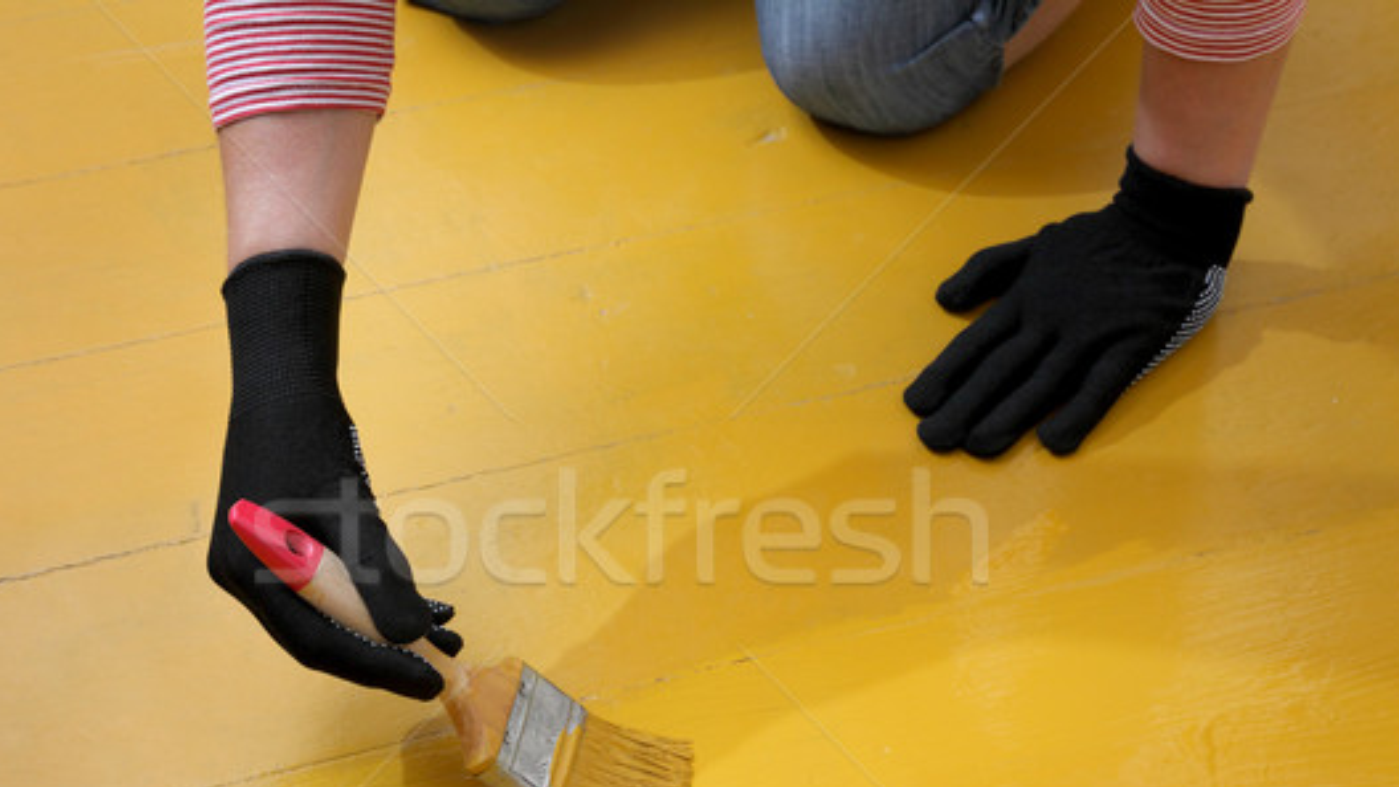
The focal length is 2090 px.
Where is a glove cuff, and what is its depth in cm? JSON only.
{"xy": [284, 327], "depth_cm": 84.3}
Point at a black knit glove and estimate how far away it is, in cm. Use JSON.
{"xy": [308, 480], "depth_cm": 82.8}
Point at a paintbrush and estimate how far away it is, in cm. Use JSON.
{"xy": [515, 724], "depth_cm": 84.5}
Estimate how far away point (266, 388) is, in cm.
83.9
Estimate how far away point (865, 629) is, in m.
0.92
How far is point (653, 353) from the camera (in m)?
1.03
